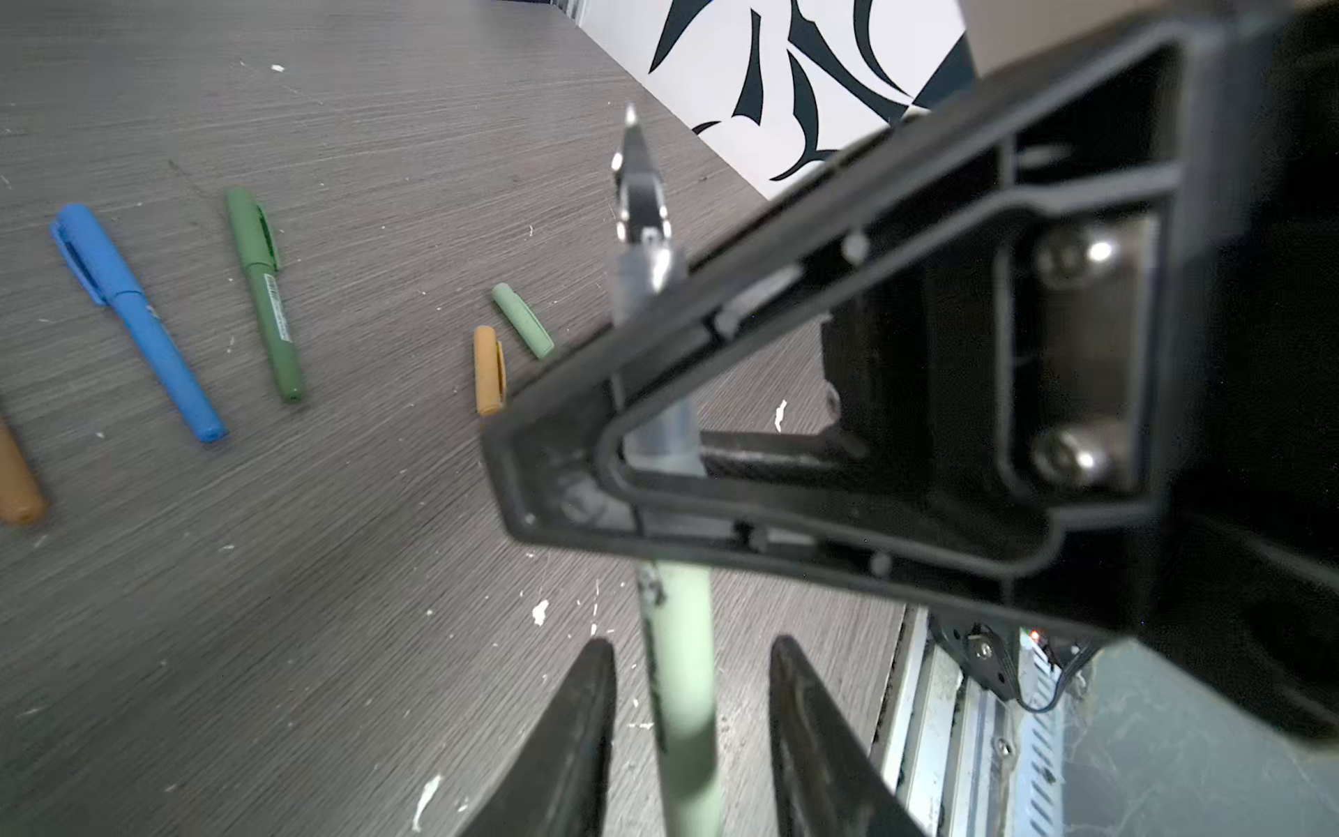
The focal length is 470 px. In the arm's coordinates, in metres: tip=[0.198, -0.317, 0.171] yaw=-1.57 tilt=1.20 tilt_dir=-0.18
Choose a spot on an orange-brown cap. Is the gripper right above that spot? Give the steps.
Orange-brown cap: pixel (489, 370)
Going straight down, the gripper lands at: (530, 752)
Gap right in the image ≈ -0.063 m
Gap up in the image ≈ 0.174 m
Image right, in the arm's axes = (cos(yaw), sin(yaw)) = (cos(-1.57), sin(-1.57)) = (0.001, -1.000)
Image up, in the arm's axes = (-sin(yaw), cos(yaw)) = (1.000, 0.001)
Move = gap right × image right + gap up × image up = -0.063 × (0.001, -1.000) + 0.174 × (1.000, 0.001) = (0.174, 0.063) m
New position = tip + move = (0.198, -0.317) + (0.174, 0.063) = (0.372, -0.254) m
Distance to move = √(0.174² + 0.063²) = 0.185 m
Lined up (within 0.02 m)? 0.185 ≥ 0.02, so no
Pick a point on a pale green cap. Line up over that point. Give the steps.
Pale green cap: pixel (524, 319)
Going straight down, the gripper lands at: (530, 752)
Gap right in the image ≈ -0.052 m
Gap up in the image ≈ 0.220 m
Image right, in the arm's axes = (cos(yaw), sin(yaw)) = (cos(-1.57), sin(-1.57)) = (0.001, -1.000)
Image up, in the arm's axes = (-sin(yaw), cos(yaw)) = (1.000, 0.001)
Move = gap right × image right + gap up × image up = -0.052 × (0.001, -1.000) + 0.220 × (1.000, 0.001) = (0.220, 0.052) m
New position = tip + move = (0.198, -0.317) + (0.220, 0.052) = (0.418, -0.265) m
Distance to move = √(0.220² + 0.052²) = 0.226 m
Already lined up (within 0.02 m)? 0.226 ≥ 0.02, so no
